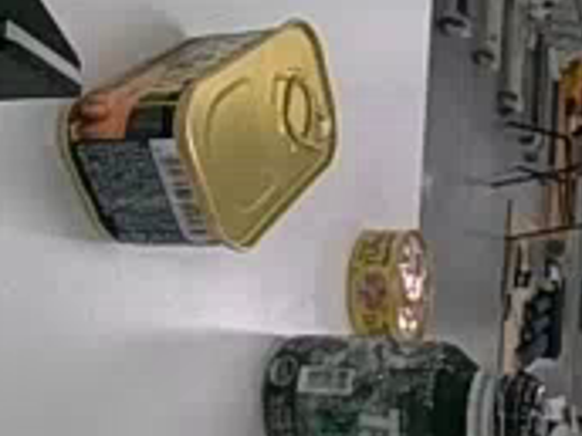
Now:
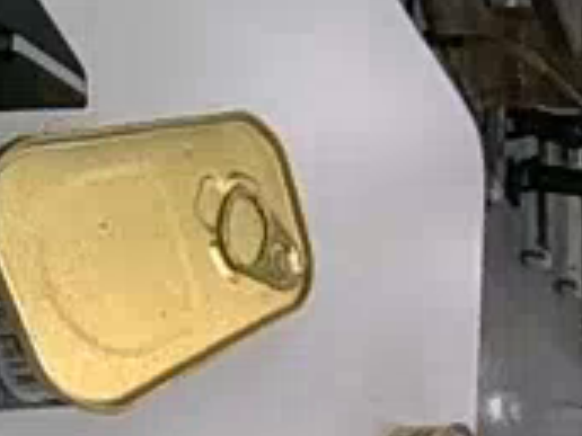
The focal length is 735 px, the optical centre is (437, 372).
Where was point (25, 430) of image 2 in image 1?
[156, 252]
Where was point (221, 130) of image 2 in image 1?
[284, 37]
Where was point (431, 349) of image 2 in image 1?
[388, 164]
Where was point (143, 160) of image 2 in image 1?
[248, 73]
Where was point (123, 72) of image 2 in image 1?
out of view
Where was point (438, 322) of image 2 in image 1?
[393, 139]
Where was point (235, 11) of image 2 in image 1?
out of view
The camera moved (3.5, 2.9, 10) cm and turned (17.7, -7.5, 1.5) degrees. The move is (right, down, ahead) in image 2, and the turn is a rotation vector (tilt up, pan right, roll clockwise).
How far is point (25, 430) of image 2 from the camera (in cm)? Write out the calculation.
Same point in image 1: (156, 252)
Lens distortion: small
Without the rotation = (156, 252) rotated by (-17.7, 7.5, -1.5) degrees = (262, 487)
Disparity in x = 262 - 25 = 237 px
Pixels from centre = 262 - 437 = -175 px
Depth = (focal length × move right - pixels from centre × move ahead) / disparity = (735 × 3.5 - (-175) × 10) / 237 = (2572.5 - (-1750)) / 237 = 4322.5 / 237 = 18.2 cm
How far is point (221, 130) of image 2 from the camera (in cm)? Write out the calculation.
Same point in image 1: (284, 37)
Lens distortion: small
Without the rotation = (284, 37) rotated by (-17.7, 7.5, -1.5) degrees = (386, 290)
Disparity in x = 386 - 221 = 165 px
Pixels from centre = 386 - 437 = -51 px
Depth = (focal length × move right - pixels from centre × move ahead) / disparity = (735 × 3.5 - (-51) × 10) / 165 = (2572.5 - (-510)) / 165 = 3082.5 / 165 = 18.7 cm
